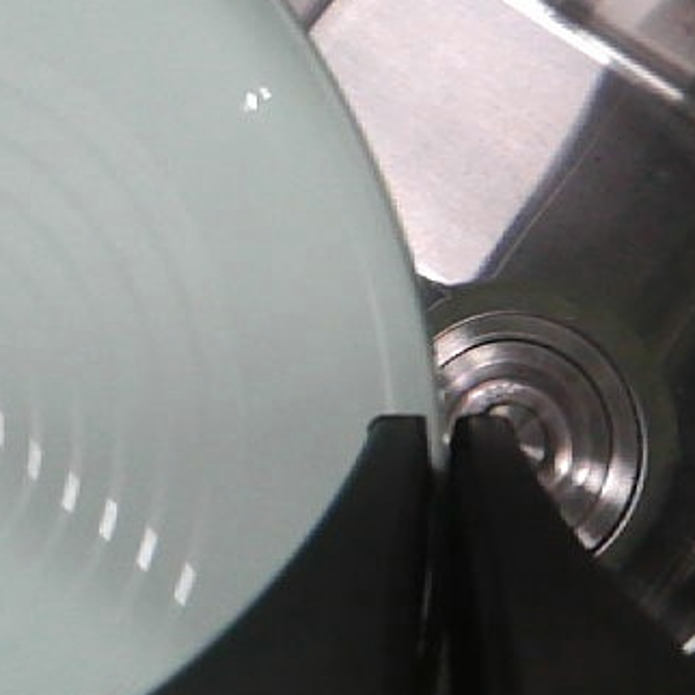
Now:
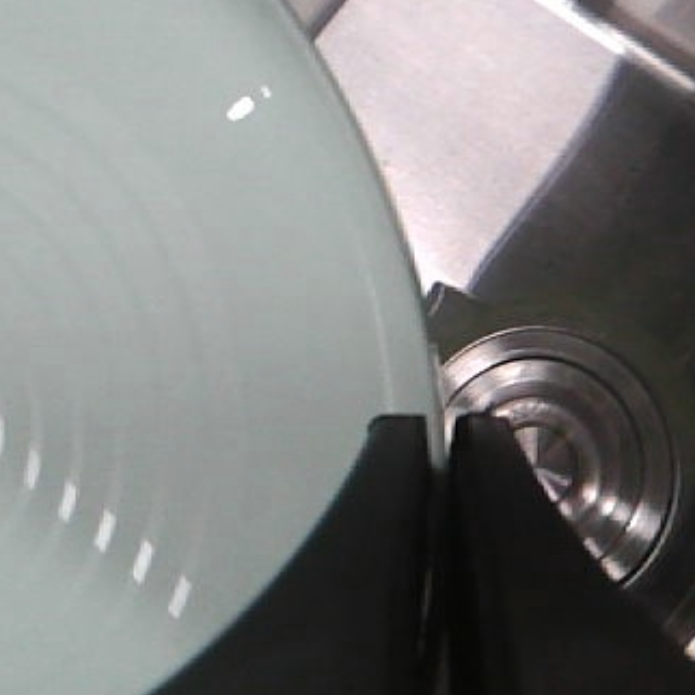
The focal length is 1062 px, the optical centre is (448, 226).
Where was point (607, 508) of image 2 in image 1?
[579, 479]
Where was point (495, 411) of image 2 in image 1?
[472, 394]
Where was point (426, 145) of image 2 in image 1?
[404, 142]
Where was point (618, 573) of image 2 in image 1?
[590, 541]
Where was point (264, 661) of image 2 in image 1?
on the gripper
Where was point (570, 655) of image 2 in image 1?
on the gripper
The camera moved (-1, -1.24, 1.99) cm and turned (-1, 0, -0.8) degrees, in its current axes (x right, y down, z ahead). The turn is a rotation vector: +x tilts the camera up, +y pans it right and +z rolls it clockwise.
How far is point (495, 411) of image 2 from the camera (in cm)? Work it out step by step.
Same point in image 1: (472, 394)
Lens distortion: small
Without the rotation = (472, 394) rotated by (1, 0, 0.8) degrees = (470, 375)
Disparity in y = 375 − 411 = -36 px
Pixels from centre = 375 − 226 = 149 px
Depth = (focal length × move down − pixels from centre × move ahead) / disparity = (1062 × (-1.24) − 149 × 1.99) / (-36) = (-1316.88 − 296.51) / (-36) = -1613.39 / (-36) = 44.8 cm
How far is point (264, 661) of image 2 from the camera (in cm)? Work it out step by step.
Same point in image 1: it moves with the camera, so can't triangulate
Depth ≈ 7.0 cm
